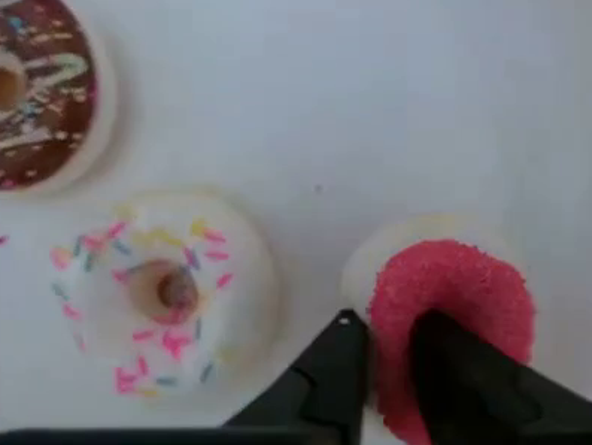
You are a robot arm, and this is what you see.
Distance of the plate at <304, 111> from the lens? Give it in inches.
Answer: 4.7
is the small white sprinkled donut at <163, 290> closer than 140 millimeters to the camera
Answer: Yes
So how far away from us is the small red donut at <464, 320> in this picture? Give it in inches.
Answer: 3.6
